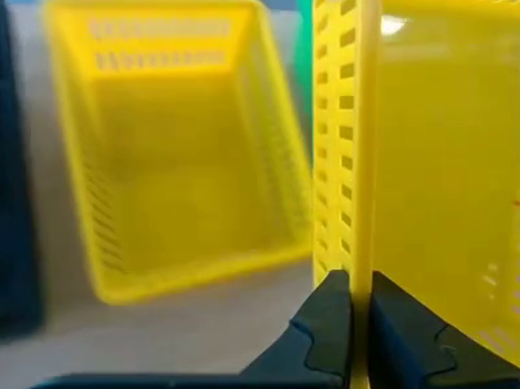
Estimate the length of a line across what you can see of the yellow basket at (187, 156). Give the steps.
Real span ≈ 11.7 cm
Opposite edges: (68, 153), (290, 108)
Span in the image = √((290 − 68)² + (153 − 108)²) = 227 px
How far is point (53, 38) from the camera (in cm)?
20.2
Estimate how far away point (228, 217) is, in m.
0.269
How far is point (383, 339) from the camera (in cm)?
7.9
